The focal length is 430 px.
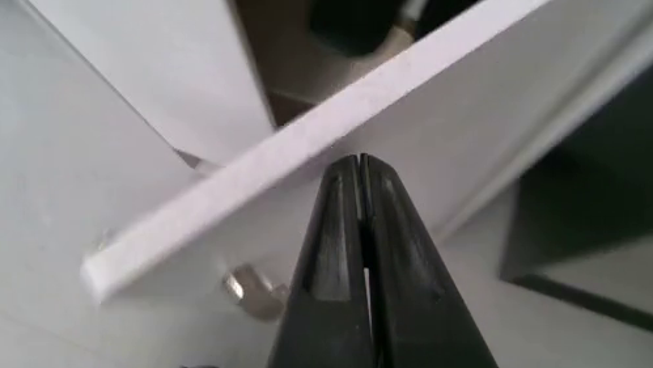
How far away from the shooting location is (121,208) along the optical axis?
0.983 meters

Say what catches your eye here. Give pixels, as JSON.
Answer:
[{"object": "handle", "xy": [255, 290]}]

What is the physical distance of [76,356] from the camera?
0.926 metres

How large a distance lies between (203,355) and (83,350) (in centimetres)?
27.1

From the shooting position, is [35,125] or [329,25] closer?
[329,25]

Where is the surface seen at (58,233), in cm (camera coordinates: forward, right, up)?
(99.0, -62.3, -11.6)

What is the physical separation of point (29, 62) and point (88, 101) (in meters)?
0.216

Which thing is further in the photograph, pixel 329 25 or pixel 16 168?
pixel 16 168

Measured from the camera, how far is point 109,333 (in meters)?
0.930

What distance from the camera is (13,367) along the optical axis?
93.2cm

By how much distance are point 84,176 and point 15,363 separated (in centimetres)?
43.8

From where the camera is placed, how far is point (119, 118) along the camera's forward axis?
1.046 meters

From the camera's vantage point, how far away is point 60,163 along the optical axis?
1.032 meters

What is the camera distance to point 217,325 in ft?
3.001

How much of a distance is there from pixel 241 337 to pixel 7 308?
55.0 cm

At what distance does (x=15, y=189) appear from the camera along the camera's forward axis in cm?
102.9

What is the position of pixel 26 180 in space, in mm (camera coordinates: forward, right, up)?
(1031, -724, 9)
